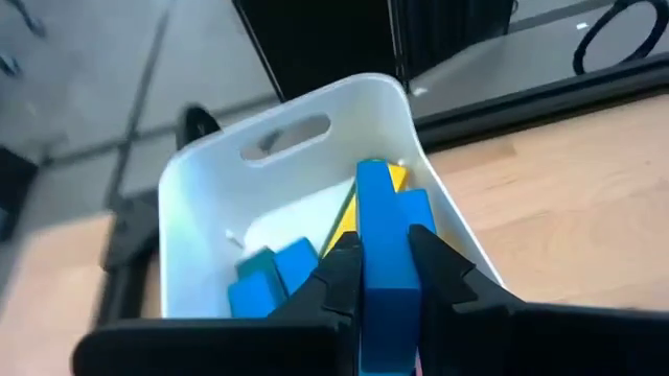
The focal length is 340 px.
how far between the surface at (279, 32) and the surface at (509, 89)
35.2in.

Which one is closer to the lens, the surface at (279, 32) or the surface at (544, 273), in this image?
The surface at (544, 273).

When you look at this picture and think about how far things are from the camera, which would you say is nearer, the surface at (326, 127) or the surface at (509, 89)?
The surface at (326, 127).

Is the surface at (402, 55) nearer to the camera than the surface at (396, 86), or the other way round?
The surface at (396, 86).

